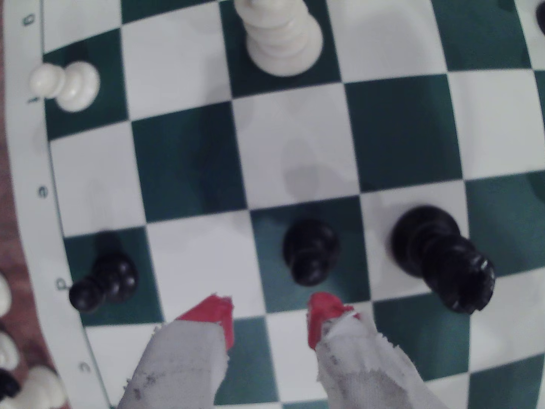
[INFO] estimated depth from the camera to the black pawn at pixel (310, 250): 13 centimeters
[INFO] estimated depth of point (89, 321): 17 centimeters
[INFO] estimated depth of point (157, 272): 16 centimeters
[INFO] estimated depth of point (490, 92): 15 centimeters
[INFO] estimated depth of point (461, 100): 15 centimeters
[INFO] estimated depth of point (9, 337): 18 centimeters
